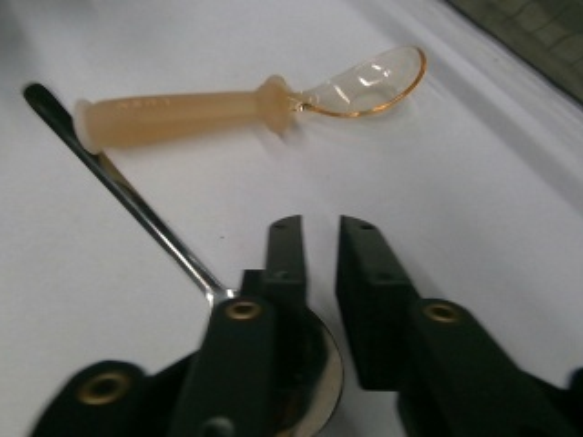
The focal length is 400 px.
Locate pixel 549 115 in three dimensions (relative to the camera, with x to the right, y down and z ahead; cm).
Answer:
(9.1, -3.6, 14.2)

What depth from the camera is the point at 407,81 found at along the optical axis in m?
0.154

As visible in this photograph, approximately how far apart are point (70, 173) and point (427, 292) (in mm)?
139

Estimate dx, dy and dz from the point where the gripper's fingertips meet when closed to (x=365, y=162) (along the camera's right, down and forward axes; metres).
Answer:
(0.021, -0.026, 0.030)

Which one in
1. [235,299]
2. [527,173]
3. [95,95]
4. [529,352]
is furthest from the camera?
[95,95]

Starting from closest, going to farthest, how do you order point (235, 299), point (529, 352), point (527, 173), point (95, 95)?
point (235, 299)
point (529, 352)
point (527, 173)
point (95, 95)

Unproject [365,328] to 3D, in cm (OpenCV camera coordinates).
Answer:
(1.4, 2.1, 7.6)

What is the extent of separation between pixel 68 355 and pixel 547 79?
192mm

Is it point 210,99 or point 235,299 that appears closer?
point 235,299

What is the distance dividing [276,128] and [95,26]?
11.4cm

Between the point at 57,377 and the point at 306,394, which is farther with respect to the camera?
the point at 57,377

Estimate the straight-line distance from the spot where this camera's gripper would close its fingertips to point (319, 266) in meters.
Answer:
0.013

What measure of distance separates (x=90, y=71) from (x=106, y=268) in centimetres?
9.7

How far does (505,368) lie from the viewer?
0.056 metres

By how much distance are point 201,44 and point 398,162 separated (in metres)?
0.103

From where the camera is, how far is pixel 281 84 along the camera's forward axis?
5.76 inches

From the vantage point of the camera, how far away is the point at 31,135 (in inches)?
6.47

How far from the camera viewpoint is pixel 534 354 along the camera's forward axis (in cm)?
11.3

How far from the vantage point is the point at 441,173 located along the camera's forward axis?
137 millimetres

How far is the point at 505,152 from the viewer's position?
5.44 inches

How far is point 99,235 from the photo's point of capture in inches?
5.58

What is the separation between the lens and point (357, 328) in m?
0.080

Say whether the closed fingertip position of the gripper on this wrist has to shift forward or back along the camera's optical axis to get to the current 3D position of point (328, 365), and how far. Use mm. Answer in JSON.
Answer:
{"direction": "back", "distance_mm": 31}

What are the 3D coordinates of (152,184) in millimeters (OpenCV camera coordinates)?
(-53, -13, 148)

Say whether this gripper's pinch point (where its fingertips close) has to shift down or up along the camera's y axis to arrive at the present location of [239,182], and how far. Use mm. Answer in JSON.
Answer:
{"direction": "up", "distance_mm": 20}

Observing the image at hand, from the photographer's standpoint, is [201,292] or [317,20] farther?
[317,20]
